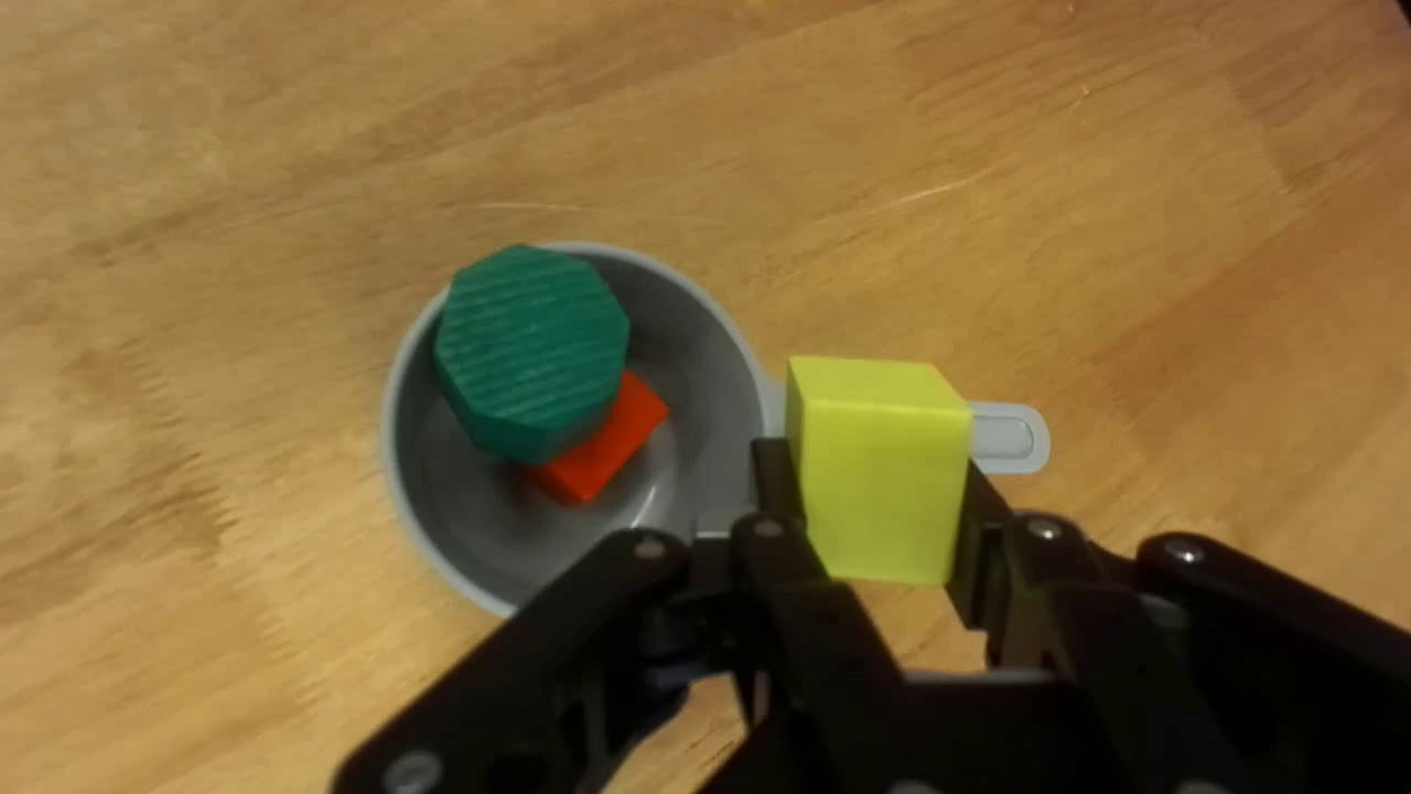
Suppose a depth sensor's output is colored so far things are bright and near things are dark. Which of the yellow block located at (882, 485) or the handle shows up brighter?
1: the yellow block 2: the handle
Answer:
2
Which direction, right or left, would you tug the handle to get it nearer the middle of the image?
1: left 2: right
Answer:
1
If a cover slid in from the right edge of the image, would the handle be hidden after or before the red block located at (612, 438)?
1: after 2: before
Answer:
2
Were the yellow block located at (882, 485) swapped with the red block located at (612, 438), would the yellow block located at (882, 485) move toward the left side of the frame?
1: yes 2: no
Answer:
1
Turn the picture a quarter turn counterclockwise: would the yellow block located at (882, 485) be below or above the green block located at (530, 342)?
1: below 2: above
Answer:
2
